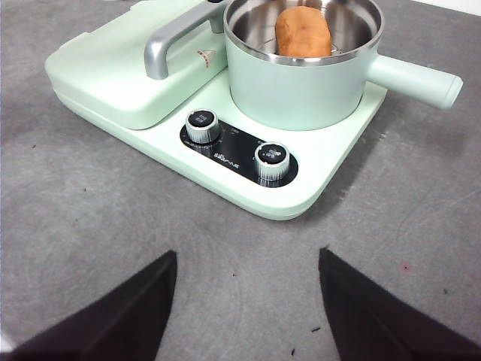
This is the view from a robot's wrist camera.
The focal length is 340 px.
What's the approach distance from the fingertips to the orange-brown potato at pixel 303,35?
Approximately 25.5 cm
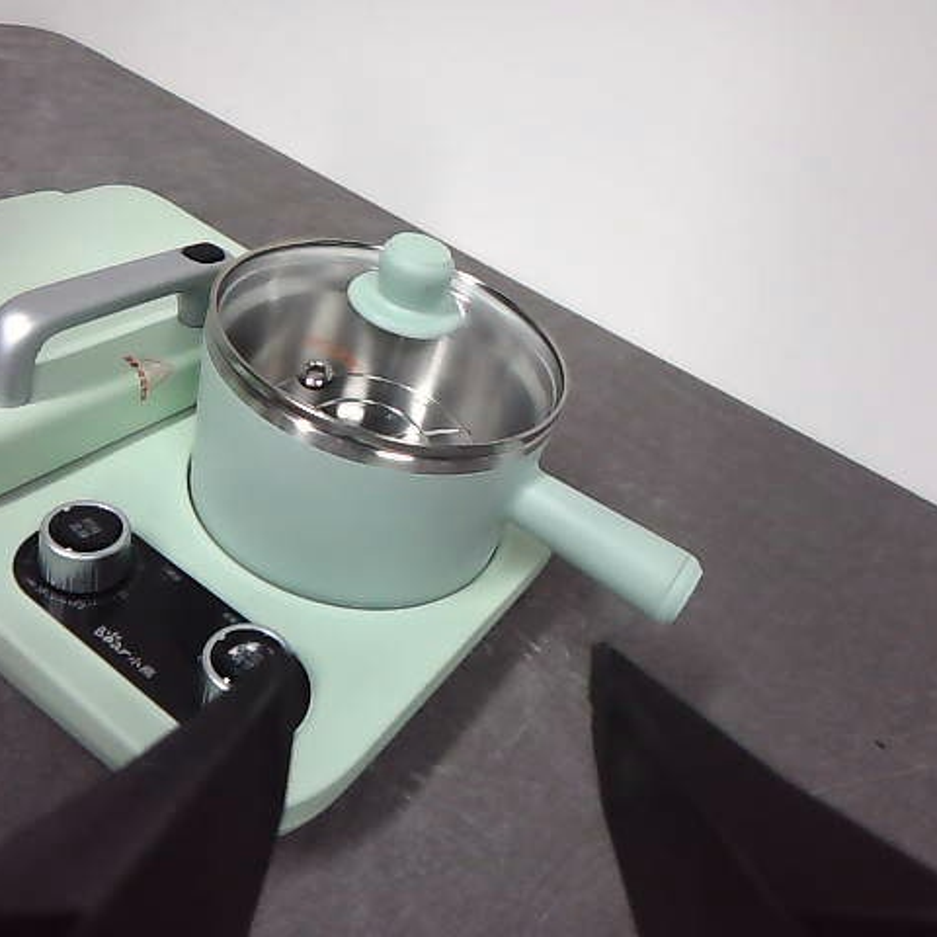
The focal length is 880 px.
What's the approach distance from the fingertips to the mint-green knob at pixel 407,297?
Approximately 25.6 cm
